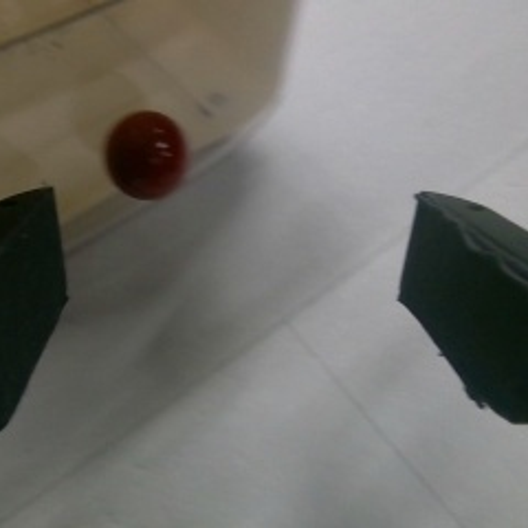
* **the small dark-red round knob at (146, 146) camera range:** 9 centimeters
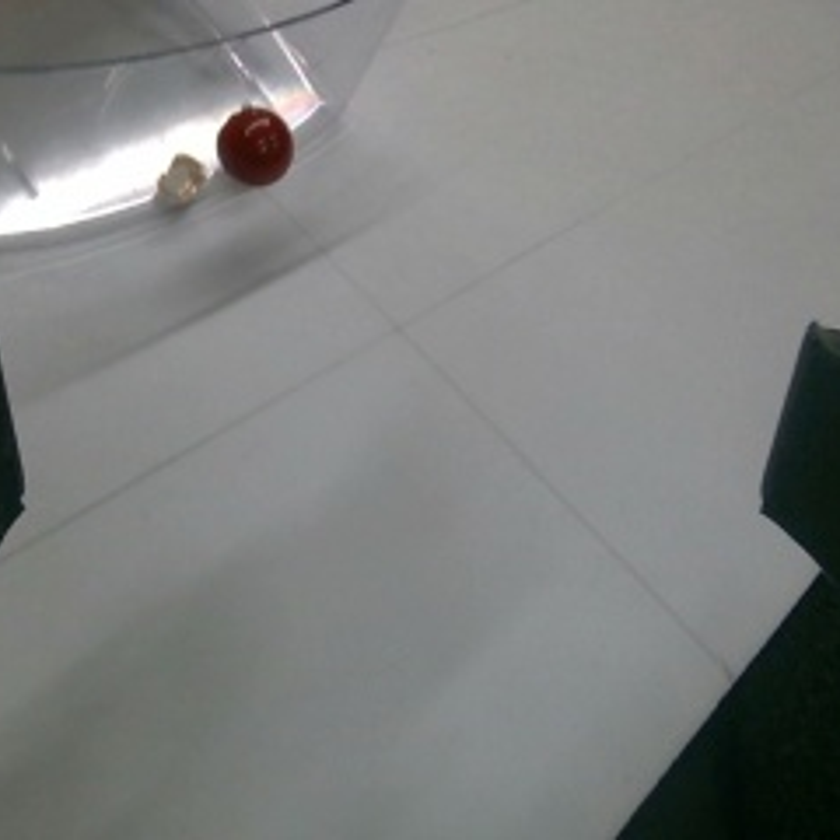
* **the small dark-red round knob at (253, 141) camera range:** 17 centimeters
